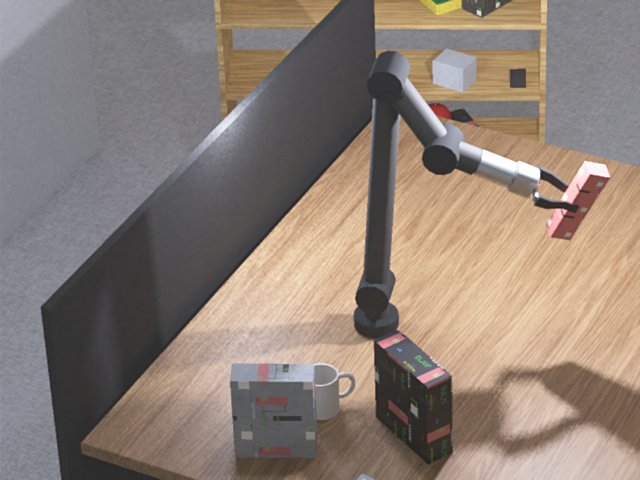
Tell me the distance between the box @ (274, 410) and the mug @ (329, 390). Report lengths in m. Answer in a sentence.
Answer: I get 0.16 m.
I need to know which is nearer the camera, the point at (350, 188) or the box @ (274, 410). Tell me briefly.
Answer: The box @ (274, 410), I think.
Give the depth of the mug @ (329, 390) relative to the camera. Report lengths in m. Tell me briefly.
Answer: Estimated at 5.27 m.
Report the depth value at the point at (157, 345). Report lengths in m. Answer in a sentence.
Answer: It's about 5.54 m away.
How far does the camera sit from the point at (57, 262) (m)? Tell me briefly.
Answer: About 6.82 m from the camera.
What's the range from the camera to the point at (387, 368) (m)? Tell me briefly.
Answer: About 5.18 m.
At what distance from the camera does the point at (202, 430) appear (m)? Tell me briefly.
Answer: Estimated at 5.29 m.
